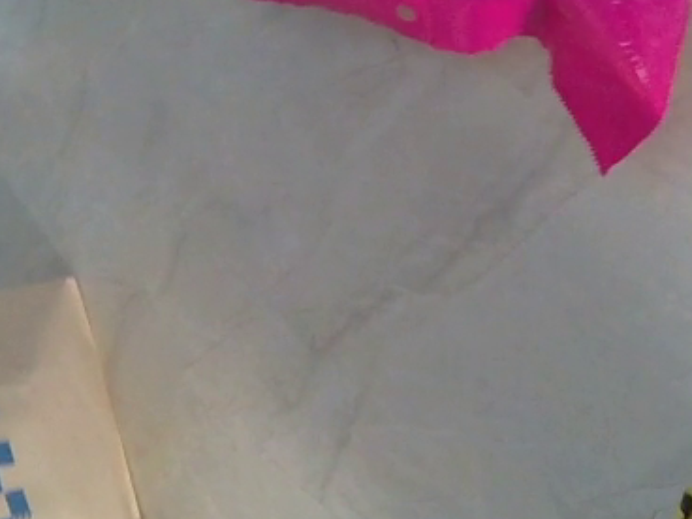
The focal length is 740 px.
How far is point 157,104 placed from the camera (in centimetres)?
41.8

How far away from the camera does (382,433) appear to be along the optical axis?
0.32 metres

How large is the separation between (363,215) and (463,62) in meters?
0.08

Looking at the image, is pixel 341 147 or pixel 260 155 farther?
pixel 260 155

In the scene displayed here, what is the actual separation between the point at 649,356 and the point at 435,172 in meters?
0.11

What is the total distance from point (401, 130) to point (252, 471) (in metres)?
0.18

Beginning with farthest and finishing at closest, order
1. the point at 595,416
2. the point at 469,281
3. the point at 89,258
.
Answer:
the point at 89,258
the point at 469,281
the point at 595,416

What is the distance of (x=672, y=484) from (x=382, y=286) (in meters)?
0.13

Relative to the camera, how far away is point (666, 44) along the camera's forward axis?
21.6 centimetres

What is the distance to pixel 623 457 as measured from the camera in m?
0.26

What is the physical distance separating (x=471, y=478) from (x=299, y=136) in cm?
17.2

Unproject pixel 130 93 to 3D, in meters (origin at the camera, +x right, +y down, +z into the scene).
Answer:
(-0.128, -0.099, 0.433)

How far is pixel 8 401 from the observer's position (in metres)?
0.36

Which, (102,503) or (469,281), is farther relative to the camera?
(102,503)

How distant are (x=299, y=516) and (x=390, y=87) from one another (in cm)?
20.4

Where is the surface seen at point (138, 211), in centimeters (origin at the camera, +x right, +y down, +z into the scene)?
(-12.2, -2.8, 42.8)

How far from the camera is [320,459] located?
346mm

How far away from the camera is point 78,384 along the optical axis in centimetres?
42.0

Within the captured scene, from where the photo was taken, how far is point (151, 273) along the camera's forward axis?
42.1 centimetres

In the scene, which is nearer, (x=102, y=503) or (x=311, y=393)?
(x=311, y=393)

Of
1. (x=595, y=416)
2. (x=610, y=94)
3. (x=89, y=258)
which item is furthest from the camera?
(x=89, y=258)

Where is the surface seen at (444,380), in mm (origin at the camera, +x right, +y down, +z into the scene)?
(40, 50, 305)

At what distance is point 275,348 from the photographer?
0.36 meters
